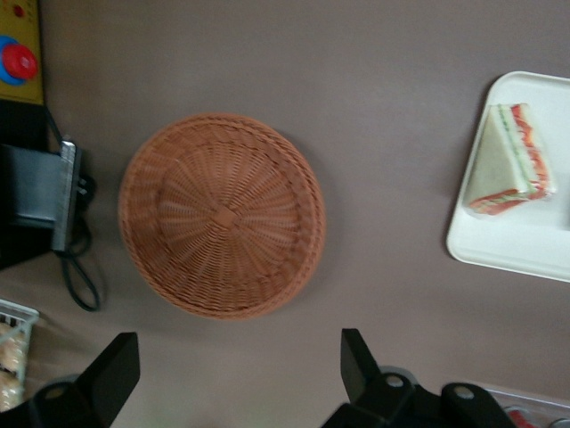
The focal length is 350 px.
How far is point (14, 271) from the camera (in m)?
0.597
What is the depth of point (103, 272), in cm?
57.8
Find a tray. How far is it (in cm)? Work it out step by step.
Pixel: (517, 251)
Edges: (506, 269), (538, 74)
Apparent size = √((538 - 506)² + (269 - 74)²) = 198 px
Physical size ≈ 26.9 cm
Depth = focal length × physical size / apparent size = 350 × 26.9 / 198 = 47.6 cm
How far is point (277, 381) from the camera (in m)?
0.589
